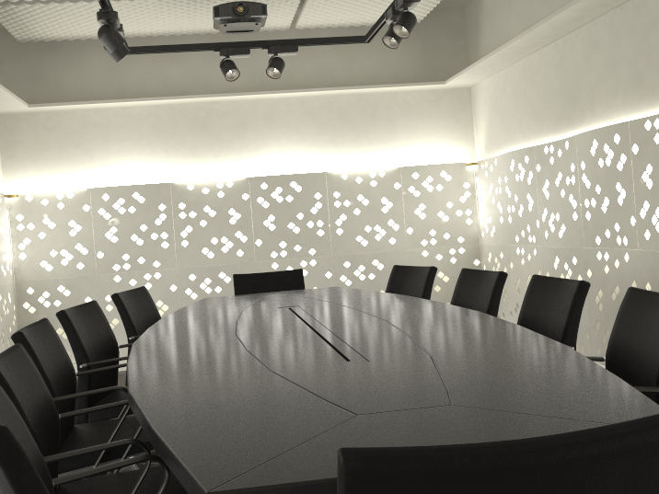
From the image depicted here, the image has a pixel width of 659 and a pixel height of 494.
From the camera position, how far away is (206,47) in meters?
4.67

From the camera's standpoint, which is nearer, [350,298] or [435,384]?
[435,384]

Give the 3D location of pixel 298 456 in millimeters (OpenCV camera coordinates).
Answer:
(-48, 322, 1261)

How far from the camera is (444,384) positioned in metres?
1.72

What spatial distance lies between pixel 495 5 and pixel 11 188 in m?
3.85

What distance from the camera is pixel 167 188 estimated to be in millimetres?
6128

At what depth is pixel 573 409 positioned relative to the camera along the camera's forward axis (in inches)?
56.4

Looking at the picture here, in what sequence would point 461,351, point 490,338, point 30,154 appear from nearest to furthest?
point 461,351, point 490,338, point 30,154

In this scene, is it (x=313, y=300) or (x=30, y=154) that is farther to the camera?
(x=30, y=154)

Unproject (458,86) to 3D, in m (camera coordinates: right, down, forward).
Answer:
(1.03, -1.28, 6.54)

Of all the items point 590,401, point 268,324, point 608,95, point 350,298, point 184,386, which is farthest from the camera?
point 608,95

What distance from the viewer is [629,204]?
166 inches

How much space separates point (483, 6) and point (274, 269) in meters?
2.56

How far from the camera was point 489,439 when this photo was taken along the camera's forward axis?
4.21 ft

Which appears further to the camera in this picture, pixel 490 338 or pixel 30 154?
pixel 30 154

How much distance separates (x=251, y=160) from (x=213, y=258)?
0.84 m

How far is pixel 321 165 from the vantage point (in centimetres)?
645

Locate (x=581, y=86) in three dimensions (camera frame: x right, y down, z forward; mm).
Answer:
(1458, -929, 4754)

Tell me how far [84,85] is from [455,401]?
5.29 metres

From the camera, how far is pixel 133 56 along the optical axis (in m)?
6.21

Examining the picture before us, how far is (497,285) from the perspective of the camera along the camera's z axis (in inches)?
134

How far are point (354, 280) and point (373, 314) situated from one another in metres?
3.27

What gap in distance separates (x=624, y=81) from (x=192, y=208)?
324cm
